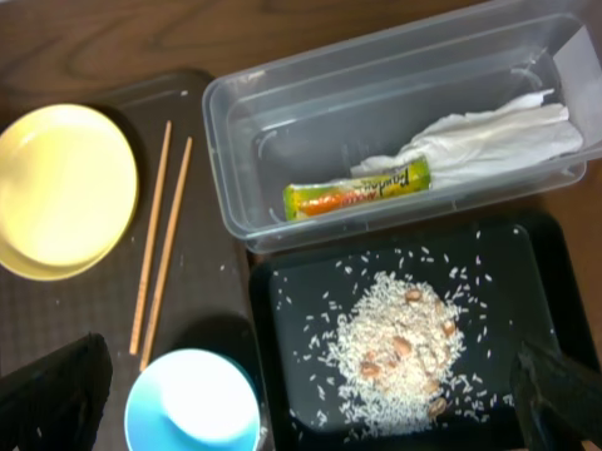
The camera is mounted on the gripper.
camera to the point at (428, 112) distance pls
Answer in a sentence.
The camera's distance to the point at (428, 112) comes out to 39.3 centimeters.
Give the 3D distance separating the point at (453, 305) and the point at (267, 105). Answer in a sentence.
The direct distance between the point at (453, 305) and the point at (267, 105) works out to 24.9 centimeters.
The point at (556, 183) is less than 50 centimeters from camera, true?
yes
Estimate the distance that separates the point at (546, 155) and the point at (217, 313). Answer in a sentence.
The distance from the point at (546, 155) to the point at (217, 313) is 33.4 centimeters.
